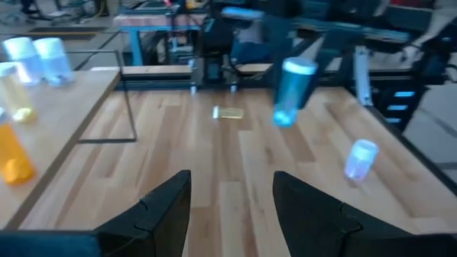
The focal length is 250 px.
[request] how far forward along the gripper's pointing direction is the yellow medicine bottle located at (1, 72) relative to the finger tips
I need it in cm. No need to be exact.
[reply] 17 cm
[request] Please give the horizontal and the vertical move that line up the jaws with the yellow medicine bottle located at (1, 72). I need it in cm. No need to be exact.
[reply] left 24 cm; up 3 cm
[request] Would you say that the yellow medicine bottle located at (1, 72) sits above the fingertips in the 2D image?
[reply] yes
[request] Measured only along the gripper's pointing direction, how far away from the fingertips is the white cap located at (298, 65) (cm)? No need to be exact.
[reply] 13 cm
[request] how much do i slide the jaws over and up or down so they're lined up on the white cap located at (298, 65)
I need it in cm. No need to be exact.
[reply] right 6 cm; up 4 cm
